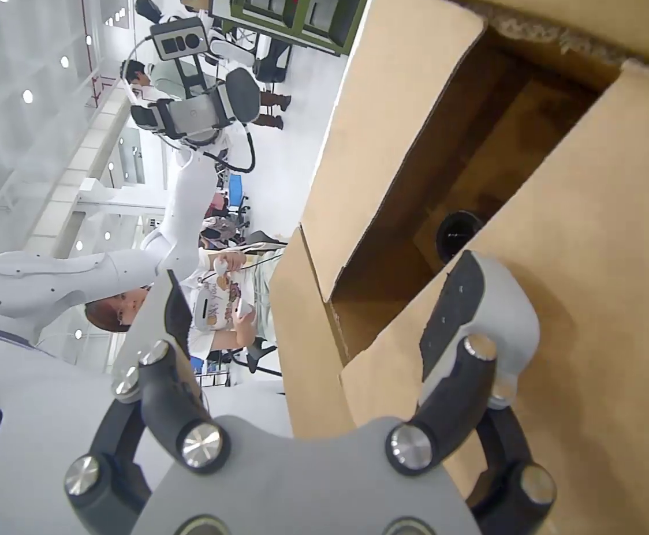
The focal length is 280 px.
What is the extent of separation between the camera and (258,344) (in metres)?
1.266

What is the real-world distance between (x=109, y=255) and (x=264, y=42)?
112.28 inches

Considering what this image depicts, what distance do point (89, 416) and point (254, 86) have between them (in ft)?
1.525

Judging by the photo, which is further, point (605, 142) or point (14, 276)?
point (14, 276)

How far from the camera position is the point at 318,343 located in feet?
0.909

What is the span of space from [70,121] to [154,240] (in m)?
6.666

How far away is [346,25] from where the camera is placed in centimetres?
141.4

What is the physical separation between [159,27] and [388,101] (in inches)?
13.13

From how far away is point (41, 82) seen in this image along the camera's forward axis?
391.9cm

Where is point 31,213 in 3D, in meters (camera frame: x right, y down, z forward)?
(-5.049, -0.921, 4.288)

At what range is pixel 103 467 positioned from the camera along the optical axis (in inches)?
2.41

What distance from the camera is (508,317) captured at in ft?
0.251

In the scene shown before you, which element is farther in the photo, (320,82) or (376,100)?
(320,82)

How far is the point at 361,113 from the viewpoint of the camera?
0.194 meters

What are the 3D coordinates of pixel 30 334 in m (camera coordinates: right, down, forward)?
(-0.469, 0.108, 0.403)

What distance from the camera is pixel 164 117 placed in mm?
319

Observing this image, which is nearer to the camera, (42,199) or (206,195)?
(206,195)
